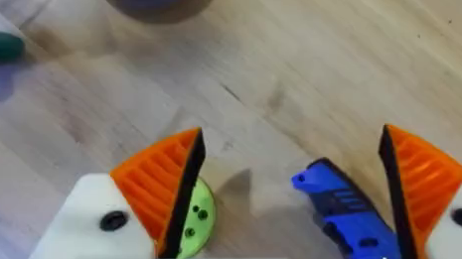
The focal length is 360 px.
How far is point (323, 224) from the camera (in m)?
0.37
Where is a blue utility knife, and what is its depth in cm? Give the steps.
Pixel: (355, 233)
Opposite edges: (340, 250), (382, 218)
Size in pixels = sqrt((382 - 340)**2 + (250 - 218)**2) = 53 px
True size ~ 4.9 cm
Depth = focal length * true size / size in pixels = 360 * 4.9 / 53 = 33.3 cm
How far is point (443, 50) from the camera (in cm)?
43.1
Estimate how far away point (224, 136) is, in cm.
38.4
